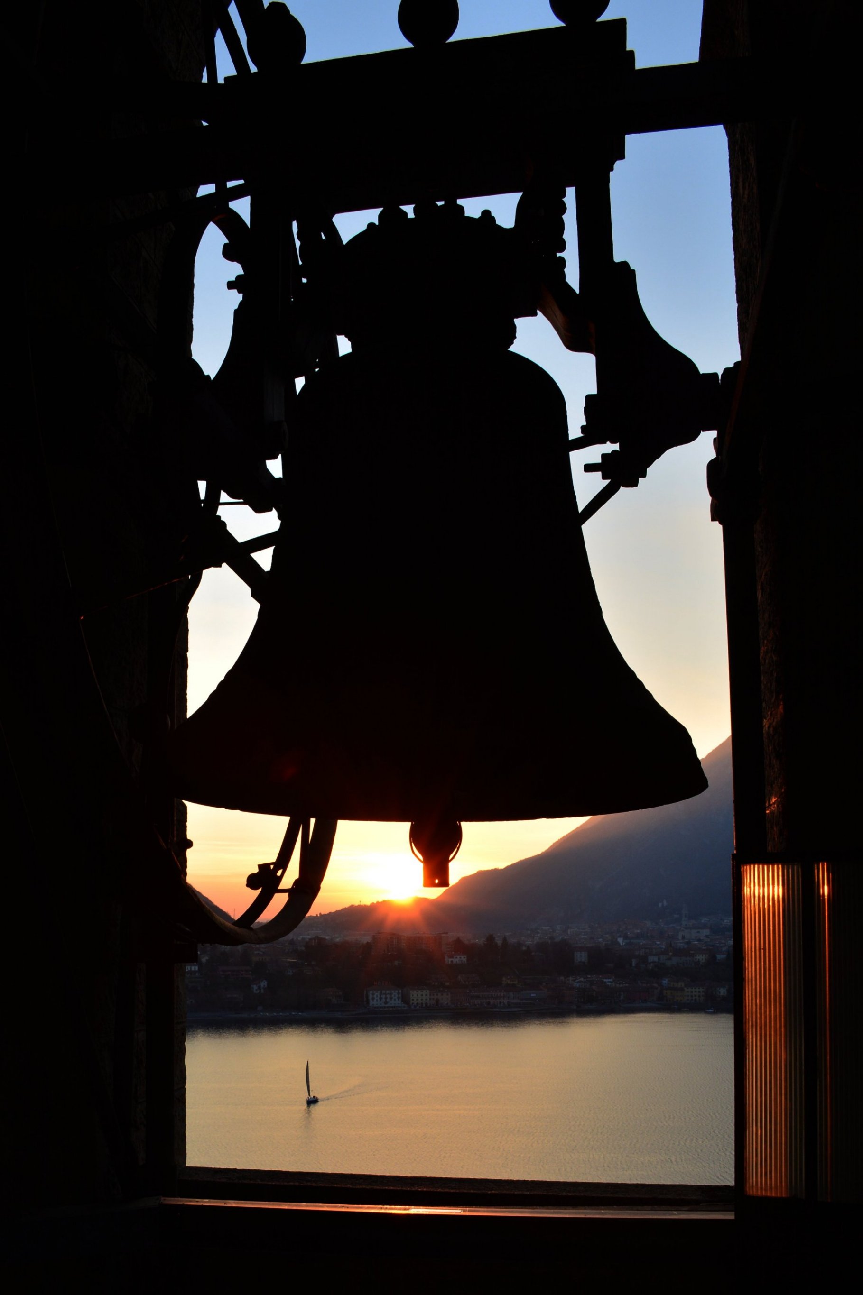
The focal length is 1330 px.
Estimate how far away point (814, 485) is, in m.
3.27
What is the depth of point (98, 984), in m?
3.24
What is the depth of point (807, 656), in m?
3.26
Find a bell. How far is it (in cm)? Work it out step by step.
Position in the image: (433, 582)
Edge pixels: (428, 219), (438, 882)
Size in pixels = √((438 - 428)² + (882 - 219)²) = 663 px
Real size ≈ 150.0 cm
Depth = focal length · real size / size in pixels = 1330 · 150.0 / 663 = 300.9 cm
